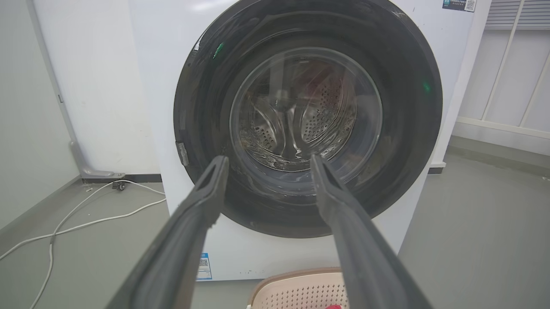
(1) How far into the scene is the spot at (299, 26), counting from the camera?
Solution: Roughly 33.3 cm
(2) At what distance from the camera does the spot at (276, 273) appear?
Solution: Roughly 59.9 cm
(3) In the actual world, the spot at (286, 113) is how far from the spot at (416, 131)?
Solution: Roughly 25.7 cm
(4) how far apart the spot at (237, 25) and the spot at (299, 26)
Solution: Roughly 9.6 cm
(5) Estimate the distance between the camera and the spot at (286, 113).
Solution: Roughly 46.2 cm
(6) How far is the spot at (381, 125) from where the picture was taken?
Solution: Roughly 41.5 cm
(7) i need the depth for the spot at (151, 165)
Solution: Roughly 109.6 cm
